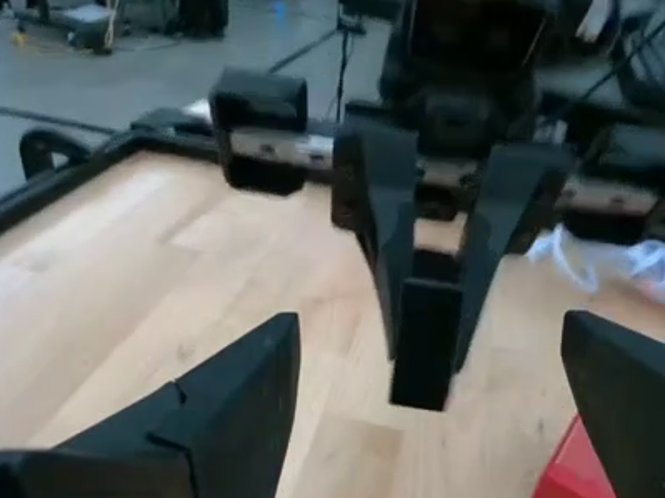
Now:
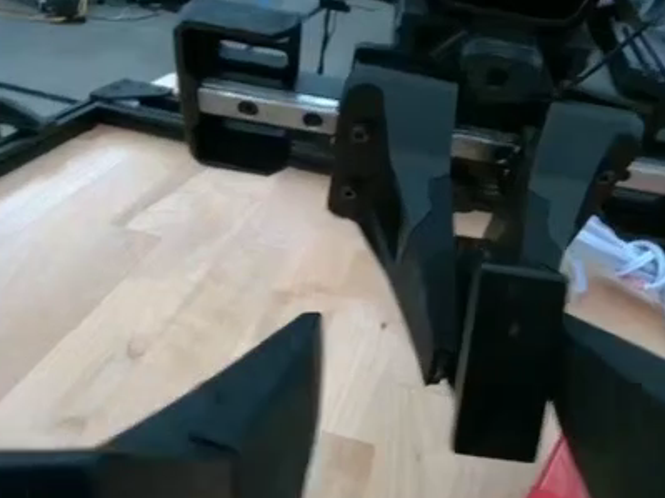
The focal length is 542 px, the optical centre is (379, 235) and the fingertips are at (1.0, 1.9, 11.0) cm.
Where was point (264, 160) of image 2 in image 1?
[284, 186]
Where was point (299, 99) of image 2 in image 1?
[307, 138]
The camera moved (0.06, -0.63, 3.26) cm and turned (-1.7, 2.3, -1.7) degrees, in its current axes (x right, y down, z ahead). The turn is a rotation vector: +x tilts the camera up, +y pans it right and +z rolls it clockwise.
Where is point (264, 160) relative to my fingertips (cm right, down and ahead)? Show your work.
In image 1: (284, 186)
Lens distortion: small
Corrected for the turn = (284, 186) rotated by (1.7, -2.3, 1.7) degrees = (263, 166)
Shift in y = 166 - 160 = 6 px, too small to triangulate
Depth by eye ≈ 18.8 cm
Right of the camera = (x - centre x) × depth / focal length = (264 - 379) × 18.8 / 542 = -4.0 cm
Down from the camera = (y - centre y) × depth / focal length = (160 - 235) × 18.8 / 542 = -2.6 cm
From the fingertips = (right, down, depth) - fingertips = (-4.0, -2.6, 18.8) - (1.0, 1.9, 11.0) = (-5.0, -4.5, 7.8) cm
Between the fingers? no
